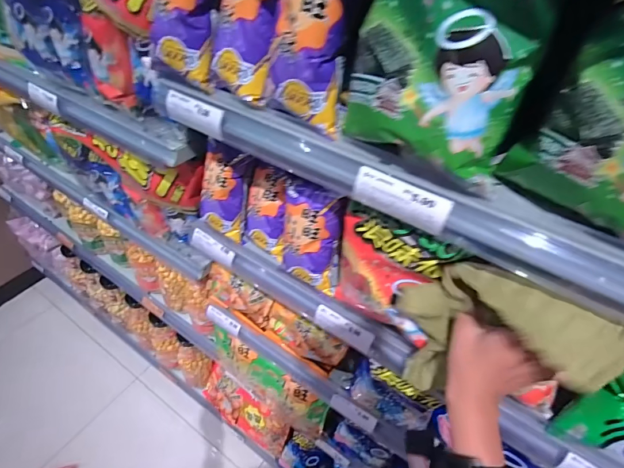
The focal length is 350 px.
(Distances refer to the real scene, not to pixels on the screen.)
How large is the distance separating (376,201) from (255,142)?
163 mm

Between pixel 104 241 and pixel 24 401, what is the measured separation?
1.326 metres

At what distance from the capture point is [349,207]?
16.44 inches

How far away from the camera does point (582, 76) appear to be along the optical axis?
23.3 cm

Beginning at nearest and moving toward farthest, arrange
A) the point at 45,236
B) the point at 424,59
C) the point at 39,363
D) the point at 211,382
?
the point at 424,59, the point at 211,382, the point at 45,236, the point at 39,363

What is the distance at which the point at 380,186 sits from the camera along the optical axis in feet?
1.081

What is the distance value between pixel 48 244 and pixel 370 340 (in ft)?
4.667

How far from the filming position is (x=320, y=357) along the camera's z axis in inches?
26.11

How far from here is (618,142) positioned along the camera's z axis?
0.228 meters

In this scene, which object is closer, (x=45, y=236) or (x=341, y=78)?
(x=341, y=78)

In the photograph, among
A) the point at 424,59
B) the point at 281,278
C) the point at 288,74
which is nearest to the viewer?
the point at 424,59

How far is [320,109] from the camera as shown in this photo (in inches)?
13.72

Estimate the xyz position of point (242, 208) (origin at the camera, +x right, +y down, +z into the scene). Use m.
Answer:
(-0.113, -0.041, 0.566)

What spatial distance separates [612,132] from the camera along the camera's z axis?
227 mm

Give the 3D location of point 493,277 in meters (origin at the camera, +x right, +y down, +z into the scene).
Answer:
(0.167, 0.040, 0.322)

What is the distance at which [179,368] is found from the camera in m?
1.166

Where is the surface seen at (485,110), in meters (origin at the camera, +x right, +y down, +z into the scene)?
(0.127, -0.091, 0.257)

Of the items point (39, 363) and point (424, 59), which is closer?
point (424, 59)

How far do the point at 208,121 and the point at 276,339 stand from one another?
0.475 m

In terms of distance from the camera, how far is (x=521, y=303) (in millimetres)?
302

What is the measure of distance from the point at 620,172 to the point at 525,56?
0.101 metres

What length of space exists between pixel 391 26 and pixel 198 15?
9.00 inches

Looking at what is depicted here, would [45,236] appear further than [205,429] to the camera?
Yes
